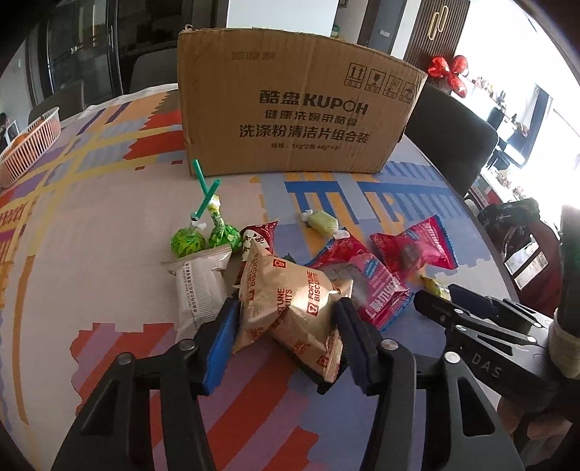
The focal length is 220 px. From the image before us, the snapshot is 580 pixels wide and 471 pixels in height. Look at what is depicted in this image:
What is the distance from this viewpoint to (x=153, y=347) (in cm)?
12.1

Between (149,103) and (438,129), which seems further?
(438,129)

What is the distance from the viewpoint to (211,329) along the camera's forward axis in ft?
0.279

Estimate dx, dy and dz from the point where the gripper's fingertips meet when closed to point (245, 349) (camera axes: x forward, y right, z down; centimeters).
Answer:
(0.2, -2.7, 3.2)

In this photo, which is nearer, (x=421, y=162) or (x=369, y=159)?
(x=369, y=159)

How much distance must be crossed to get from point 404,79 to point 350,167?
0.125m

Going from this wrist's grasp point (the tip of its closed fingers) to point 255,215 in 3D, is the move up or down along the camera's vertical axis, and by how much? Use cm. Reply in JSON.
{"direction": "up", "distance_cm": 6.3}

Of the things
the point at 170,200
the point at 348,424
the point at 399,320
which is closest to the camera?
the point at 348,424

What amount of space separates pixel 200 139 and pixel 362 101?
0.503 feet

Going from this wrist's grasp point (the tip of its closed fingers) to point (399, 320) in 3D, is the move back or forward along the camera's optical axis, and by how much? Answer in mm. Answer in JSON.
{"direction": "forward", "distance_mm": 27}

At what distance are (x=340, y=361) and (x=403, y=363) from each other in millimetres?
61

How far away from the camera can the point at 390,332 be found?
0.151m

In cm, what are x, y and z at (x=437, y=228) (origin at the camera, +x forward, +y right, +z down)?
(17.8, 14.4, -1.8)

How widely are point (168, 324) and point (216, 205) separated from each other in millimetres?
89

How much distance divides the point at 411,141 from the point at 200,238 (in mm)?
427

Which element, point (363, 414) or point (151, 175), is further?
point (151, 175)

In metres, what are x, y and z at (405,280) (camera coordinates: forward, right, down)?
(0.174, 0.103, 0.029)

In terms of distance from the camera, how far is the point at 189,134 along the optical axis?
16.6cm

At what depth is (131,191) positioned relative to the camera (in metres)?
0.194

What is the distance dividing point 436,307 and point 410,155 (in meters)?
0.303

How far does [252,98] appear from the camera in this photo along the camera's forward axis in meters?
0.152

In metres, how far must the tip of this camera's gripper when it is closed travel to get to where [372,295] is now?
0.064

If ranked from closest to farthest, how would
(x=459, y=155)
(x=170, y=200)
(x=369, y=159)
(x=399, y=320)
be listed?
(x=399, y=320), (x=170, y=200), (x=369, y=159), (x=459, y=155)

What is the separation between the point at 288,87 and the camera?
14.8 centimetres

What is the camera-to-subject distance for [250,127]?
6.96 inches

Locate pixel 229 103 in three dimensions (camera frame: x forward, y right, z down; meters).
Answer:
(0.151, -0.047, -0.117)

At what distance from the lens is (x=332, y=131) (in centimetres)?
19.6
